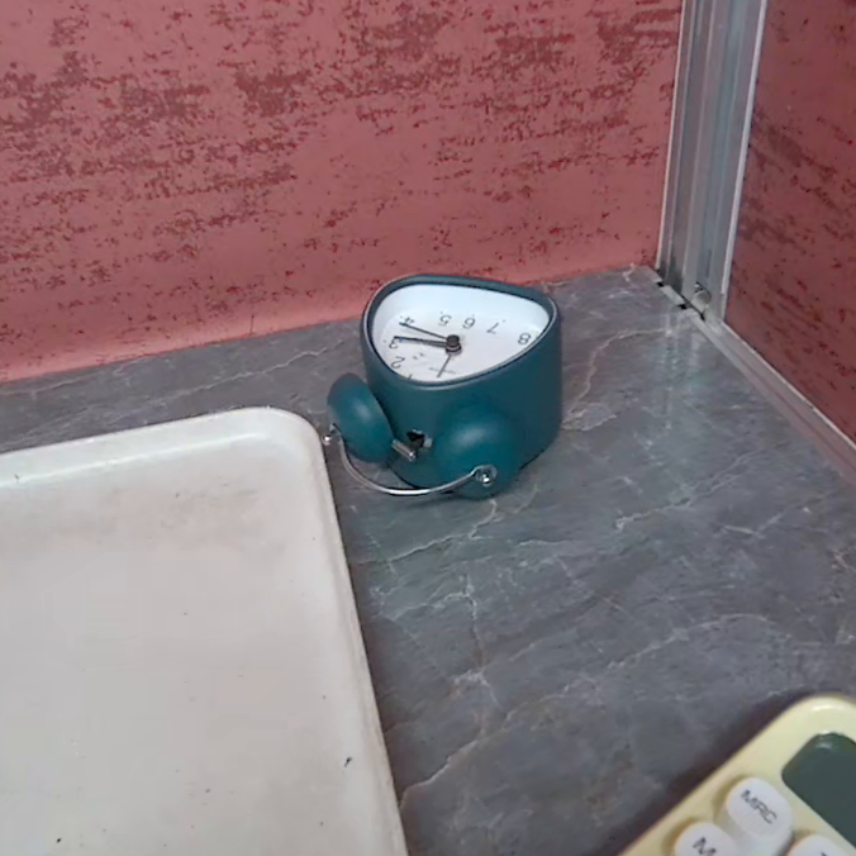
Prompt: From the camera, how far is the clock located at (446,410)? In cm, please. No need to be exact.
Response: Around 33cm.

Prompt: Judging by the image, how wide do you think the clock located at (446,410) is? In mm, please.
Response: Something like 91mm.

